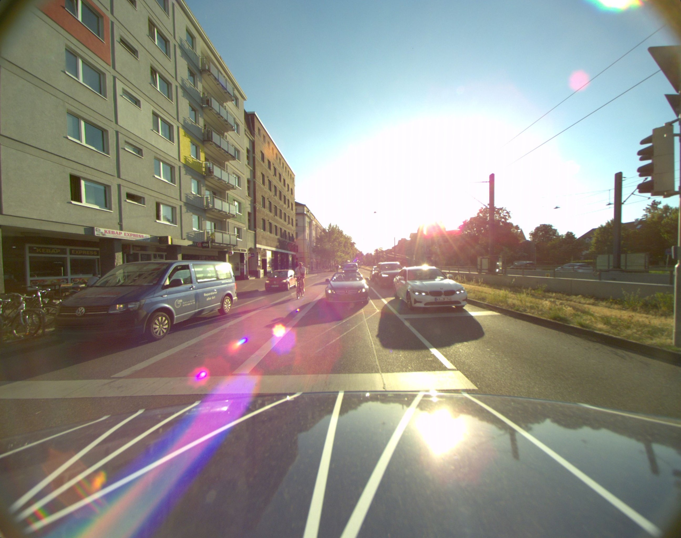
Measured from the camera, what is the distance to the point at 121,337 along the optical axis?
15.8 ft

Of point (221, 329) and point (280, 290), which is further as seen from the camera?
point (280, 290)

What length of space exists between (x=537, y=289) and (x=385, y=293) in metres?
7.53

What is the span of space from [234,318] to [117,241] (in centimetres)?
977

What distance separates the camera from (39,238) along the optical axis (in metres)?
10.5

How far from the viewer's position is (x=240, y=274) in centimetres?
2743

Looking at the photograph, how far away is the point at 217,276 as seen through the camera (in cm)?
817

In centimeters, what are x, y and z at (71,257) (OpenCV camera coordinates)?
(-1429, -72, 1266)

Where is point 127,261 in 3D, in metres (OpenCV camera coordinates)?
(-14.08, -0.67, 15.73)

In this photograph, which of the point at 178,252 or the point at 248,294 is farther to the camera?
the point at 178,252

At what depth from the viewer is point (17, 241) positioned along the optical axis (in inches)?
428

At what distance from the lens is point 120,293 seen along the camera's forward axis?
538 cm

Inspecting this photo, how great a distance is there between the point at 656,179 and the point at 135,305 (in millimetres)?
9271

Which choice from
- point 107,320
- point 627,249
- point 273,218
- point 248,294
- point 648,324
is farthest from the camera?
point 627,249

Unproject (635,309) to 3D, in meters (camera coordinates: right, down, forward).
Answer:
(8.65, 1.11, 7.04)

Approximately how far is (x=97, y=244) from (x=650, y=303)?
2431 cm

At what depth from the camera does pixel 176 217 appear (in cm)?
1664

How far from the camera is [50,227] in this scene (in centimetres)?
981

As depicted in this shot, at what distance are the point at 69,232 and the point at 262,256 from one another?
2149cm

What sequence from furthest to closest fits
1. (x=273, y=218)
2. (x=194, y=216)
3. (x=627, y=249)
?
(x=627, y=249) > (x=273, y=218) > (x=194, y=216)

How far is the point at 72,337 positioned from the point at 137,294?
4.09 feet

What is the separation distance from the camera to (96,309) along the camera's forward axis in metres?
4.83

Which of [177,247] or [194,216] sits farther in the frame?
[194,216]
